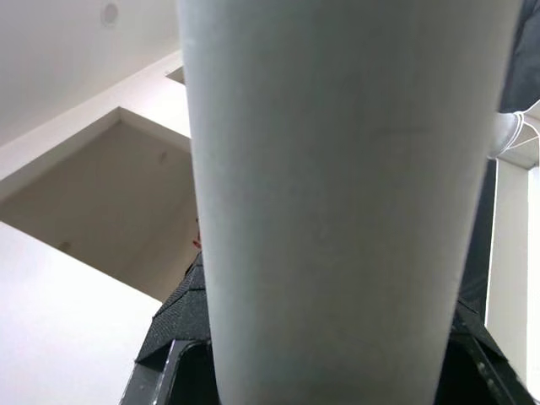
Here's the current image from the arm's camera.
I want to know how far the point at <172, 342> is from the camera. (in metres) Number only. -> 0.061
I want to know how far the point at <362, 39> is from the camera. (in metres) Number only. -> 0.046
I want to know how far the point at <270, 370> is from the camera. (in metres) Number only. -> 0.057
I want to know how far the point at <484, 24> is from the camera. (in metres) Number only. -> 0.048
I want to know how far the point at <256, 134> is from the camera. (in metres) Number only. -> 0.051
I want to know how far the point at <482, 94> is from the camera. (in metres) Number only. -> 0.050
